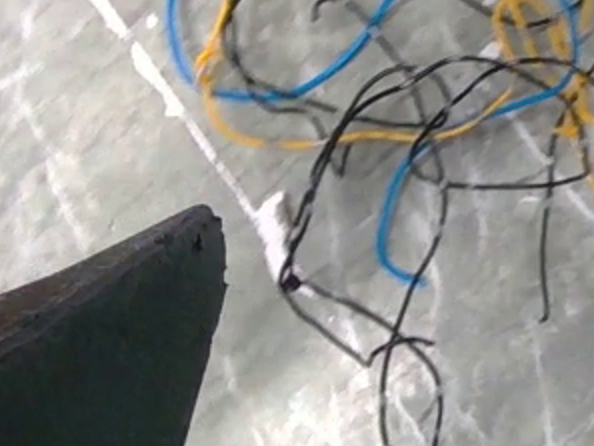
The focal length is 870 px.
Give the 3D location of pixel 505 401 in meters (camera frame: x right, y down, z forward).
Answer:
(0.065, 0.056, 0.270)

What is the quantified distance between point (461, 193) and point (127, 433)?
0.157 m

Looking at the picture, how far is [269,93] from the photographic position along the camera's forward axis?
0.841 ft

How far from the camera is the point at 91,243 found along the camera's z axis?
0.870ft

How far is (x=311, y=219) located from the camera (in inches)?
10.31

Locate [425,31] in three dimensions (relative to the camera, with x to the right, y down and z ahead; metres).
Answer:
(0.038, -0.057, 0.252)

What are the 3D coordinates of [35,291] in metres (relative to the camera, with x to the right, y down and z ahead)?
(-0.030, 0.008, 0.115)

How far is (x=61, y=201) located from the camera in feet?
0.864

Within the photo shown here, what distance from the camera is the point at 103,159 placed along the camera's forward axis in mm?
261

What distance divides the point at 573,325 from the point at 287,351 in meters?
0.088

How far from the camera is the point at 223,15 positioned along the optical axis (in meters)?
0.252

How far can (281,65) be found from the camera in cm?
25.5

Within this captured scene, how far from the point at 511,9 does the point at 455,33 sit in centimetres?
1.9

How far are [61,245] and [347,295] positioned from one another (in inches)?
3.17

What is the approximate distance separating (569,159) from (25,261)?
0.159 meters

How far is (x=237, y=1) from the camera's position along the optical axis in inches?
9.91

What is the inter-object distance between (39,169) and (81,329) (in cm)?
16.1

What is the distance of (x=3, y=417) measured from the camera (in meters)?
0.096
